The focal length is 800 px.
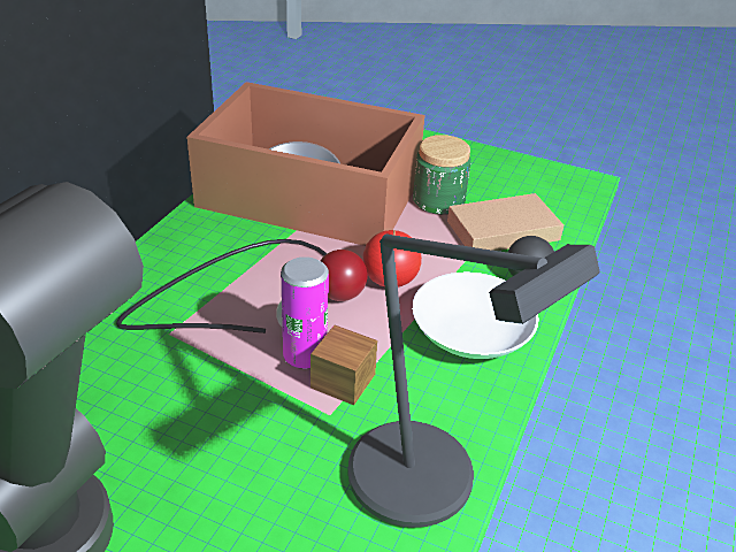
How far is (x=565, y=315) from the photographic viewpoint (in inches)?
41.59

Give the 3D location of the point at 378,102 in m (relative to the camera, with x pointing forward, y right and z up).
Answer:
(2.890, 0.040, 0.626)

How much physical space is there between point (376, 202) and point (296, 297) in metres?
0.272

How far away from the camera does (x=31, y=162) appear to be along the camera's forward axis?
1210 mm

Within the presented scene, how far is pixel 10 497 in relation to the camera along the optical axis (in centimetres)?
64.4

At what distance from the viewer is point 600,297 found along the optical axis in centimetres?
206.7

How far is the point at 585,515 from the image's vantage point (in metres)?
1.538

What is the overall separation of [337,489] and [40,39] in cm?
78.9

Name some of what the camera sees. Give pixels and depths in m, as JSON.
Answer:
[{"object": "ball", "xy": [344, 275], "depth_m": 1.014}, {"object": "bowl", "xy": [467, 316], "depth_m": 1.040}, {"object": "box", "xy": [504, 222], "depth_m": 1.171}, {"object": "block", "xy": [343, 365], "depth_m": 0.885}]

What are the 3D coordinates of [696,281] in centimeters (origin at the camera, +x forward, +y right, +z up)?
(213.9, 87.8, -1.4)

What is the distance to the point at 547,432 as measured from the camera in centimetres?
169.8

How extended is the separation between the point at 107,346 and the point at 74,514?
0.908 ft

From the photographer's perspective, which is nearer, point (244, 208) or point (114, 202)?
point (244, 208)

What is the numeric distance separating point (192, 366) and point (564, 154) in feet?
6.461

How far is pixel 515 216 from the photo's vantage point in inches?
46.63

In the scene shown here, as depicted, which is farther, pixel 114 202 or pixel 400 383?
pixel 114 202

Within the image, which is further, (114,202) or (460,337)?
(114,202)

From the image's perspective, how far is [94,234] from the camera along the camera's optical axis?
50.8 cm
